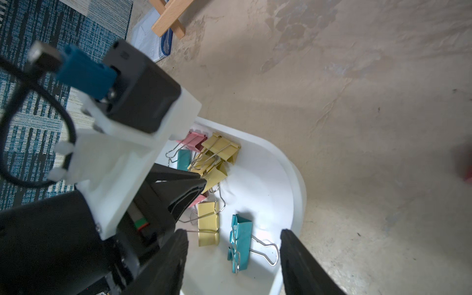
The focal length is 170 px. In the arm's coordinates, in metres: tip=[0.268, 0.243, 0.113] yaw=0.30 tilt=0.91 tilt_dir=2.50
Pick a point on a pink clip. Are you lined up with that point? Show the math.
Pink clip: pixel (194, 139)
Going straight down, the gripper lands at: (291, 217)
Gap right in the image ~ -0.137 m
Gap up in the image ~ 0.094 m
Image right, in the arm's axes = (cos(yaw), sin(yaw)) = (cos(0.30), sin(0.30)) = (0.955, 0.296)
Image up, in the arm's axes = (-sin(yaw), cos(yaw)) = (-0.296, 0.955)
Move = gap right * image right + gap up * image up = -0.137 * (0.955, 0.296) + 0.094 * (-0.296, 0.955) = (-0.159, 0.049) m
New position = tip + move = (0.268, 0.243) + (-0.159, 0.049) = (0.109, 0.292) m
Distance to move = sqrt((-0.159)**2 + 0.049**2) = 0.166 m
Lined up (within 0.02 m)? 0.166 >= 0.02, so no
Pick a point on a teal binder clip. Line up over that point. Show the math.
Teal binder clip: pixel (241, 224)
Going straight down, the gripper lands at: (291, 217)
Gap right in the image ~ -0.053 m
Gap up in the image ~ -0.012 m
Image right, in the arm's axes = (cos(yaw), sin(yaw)) = (cos(0.30), sin(0.30)) = (0.955, 0.296)
Image up, in the arm's axes = (-sin(yaw), cos(yaw)) = (-0.296, 0.955)
Move = gap right * image right + gap up * image up = -0.053 * (0.955, 0.296) + (-0.012) * (-0.296, 0.955) = (-0.047, -0.027) m
New position = tip + move = (0.268, 0.243) + (-0.047, -0.027) = (0.221, 0.216) m
Distance to move = sqrt((-0.047)**2 + (-0.027)**2) = 0.054 m
Lined up to begin with (within 0.02 m)? 0.054 >= 0.02, so no
